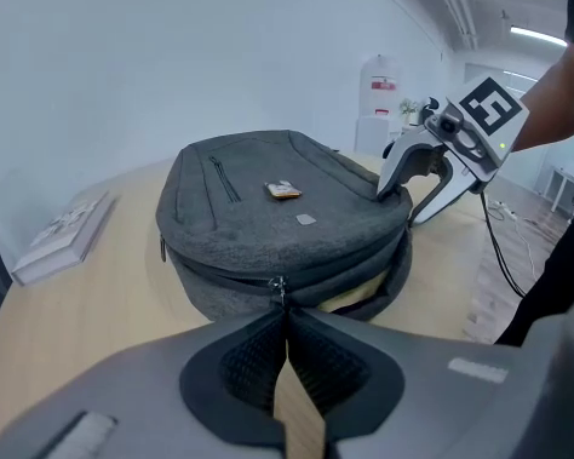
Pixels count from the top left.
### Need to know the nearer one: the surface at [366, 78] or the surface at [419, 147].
the surface at [419, 147]

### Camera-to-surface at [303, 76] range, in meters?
roughly 0.836 metres

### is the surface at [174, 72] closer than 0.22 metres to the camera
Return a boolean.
false

